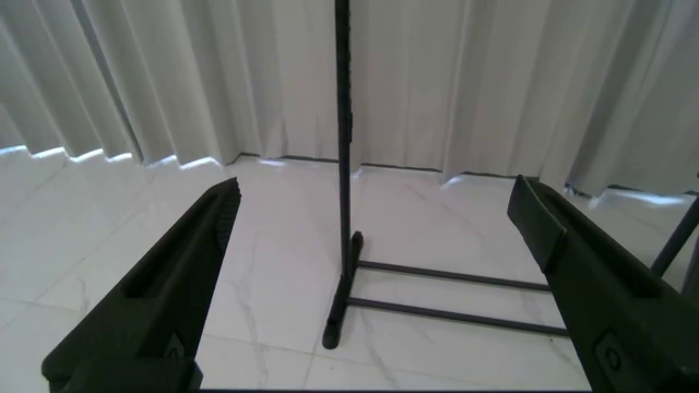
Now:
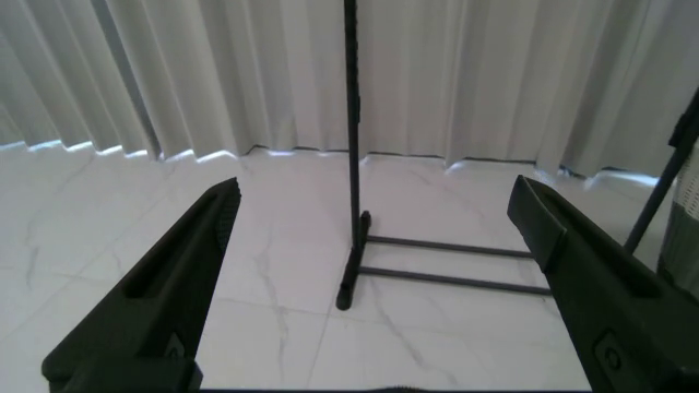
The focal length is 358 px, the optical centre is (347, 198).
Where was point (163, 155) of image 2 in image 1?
[146, 160]
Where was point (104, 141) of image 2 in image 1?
[80, 146]
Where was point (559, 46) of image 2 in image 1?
[570, 58]
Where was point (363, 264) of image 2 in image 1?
[353, 294]
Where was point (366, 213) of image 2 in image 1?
[358, 234]
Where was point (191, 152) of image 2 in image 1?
[174, 158]
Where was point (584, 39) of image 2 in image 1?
[598, 51]
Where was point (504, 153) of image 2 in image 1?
[505, 168]
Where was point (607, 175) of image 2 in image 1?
[614, 193]
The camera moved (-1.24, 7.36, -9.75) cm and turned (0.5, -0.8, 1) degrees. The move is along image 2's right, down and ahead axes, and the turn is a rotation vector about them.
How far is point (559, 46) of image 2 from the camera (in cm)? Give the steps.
Match in image 1: (570, 58)
Lens distortion: small
Without the rotation = (570, 58) rotated by (-0.5, 0.8, -1) degrees = (574, 56)
Parallax in x = 574 - 559 = 15 px
Pixels from centre = 574 - 347 = 227 px
Depth = (focal length * move right - pixels from centre * move ahead) / parallax = (358 * (-1.24) - 227 * (-9.75)) / 15 = (-443.92 - (-2213.25)) / 15 = 1769.33 / 15 = 118.0 cm
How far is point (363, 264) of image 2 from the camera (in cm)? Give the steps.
Match in image 1: (353, 294)
Lens distortion: small
Without the rotation = (353, 294) rotated by (-0.5, 0.8, -1) degrees = (360, 297)
Parallax in y = 297 - 264 = 33 px
Pixels from centre = 297 - 198 = 99 px
Depth = (focal length * move down - pixels from centre * move ahead) / parallax = (358 * 7.36 - 99 * (-9.75)) / 33 = (2634.88 - (-965.25)) / 33 = 3600.13 / 33 = 109.1 cm
